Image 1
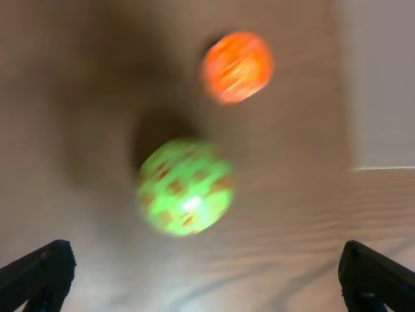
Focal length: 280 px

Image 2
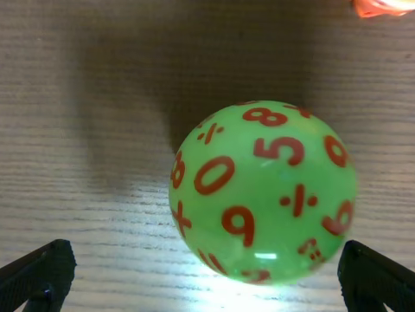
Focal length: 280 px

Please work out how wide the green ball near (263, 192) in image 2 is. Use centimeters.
Around 5.7 cm.
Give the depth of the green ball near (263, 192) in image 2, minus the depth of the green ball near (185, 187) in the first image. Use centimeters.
-9.3 cm.
